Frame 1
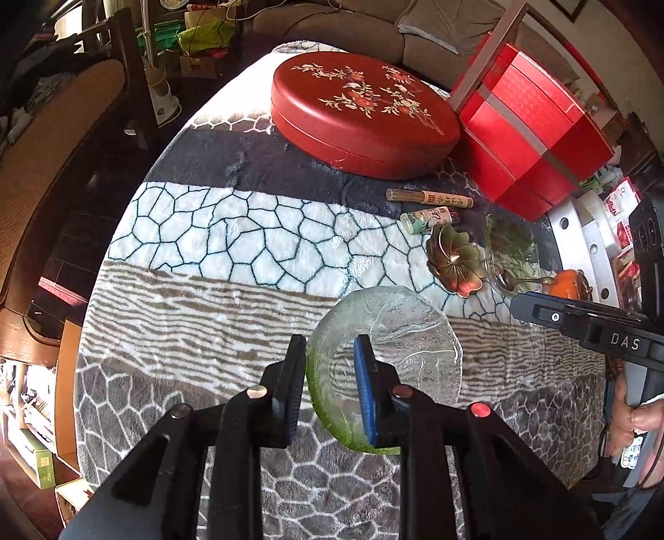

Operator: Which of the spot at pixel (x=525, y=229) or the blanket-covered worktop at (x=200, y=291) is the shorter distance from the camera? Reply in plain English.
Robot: The blanket-covered worktop at (x=200, y=291) is closest.
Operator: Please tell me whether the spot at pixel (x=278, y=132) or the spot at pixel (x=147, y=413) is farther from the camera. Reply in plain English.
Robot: The spot at pixel (x=278, y=132), it's more distant.
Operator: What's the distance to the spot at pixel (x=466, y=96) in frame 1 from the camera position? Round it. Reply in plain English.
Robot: Depth: 0.27 metres.
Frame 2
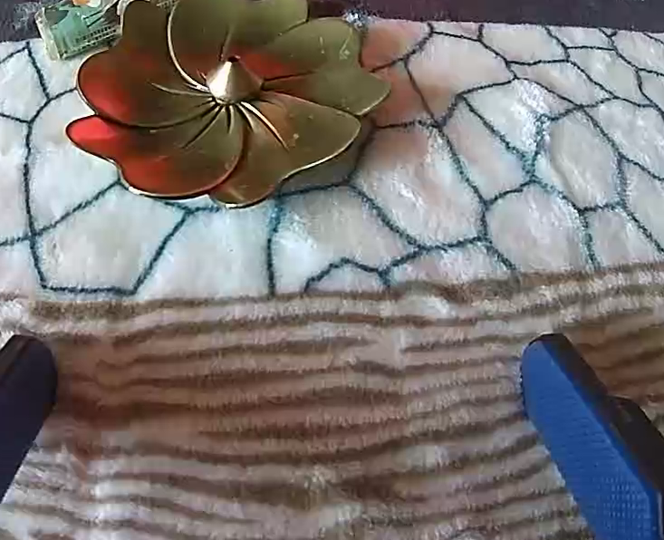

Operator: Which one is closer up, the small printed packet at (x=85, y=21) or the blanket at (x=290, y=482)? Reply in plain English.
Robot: The blanket.
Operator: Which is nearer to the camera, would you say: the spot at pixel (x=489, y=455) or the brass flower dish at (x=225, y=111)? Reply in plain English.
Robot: The spot at pixel (x=489, y=455) is nearer.
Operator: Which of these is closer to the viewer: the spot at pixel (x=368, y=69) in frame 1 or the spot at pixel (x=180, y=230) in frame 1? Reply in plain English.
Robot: It looks like the spot at pixel (x=180, y=230) in frame 1 is nearer.
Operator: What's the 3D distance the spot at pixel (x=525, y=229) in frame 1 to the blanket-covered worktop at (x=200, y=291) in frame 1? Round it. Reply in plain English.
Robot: Best guess: 0.45 metres.
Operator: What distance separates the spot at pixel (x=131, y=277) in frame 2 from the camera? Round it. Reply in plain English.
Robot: I'd say 0.12 metres.
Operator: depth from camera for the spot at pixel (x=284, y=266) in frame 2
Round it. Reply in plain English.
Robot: Roughly 0.13 metres.
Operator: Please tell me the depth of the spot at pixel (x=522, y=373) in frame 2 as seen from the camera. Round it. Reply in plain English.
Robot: Somewhere near 0.11 metres.
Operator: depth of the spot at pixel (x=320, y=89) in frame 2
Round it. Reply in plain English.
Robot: Approximately 0.15 metres.
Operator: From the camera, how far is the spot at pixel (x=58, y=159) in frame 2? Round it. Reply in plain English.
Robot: Looks like 0.13 metres.
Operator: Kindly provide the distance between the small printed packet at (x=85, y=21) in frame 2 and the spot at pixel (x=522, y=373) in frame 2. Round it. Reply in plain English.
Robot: I get 0.16 metres.
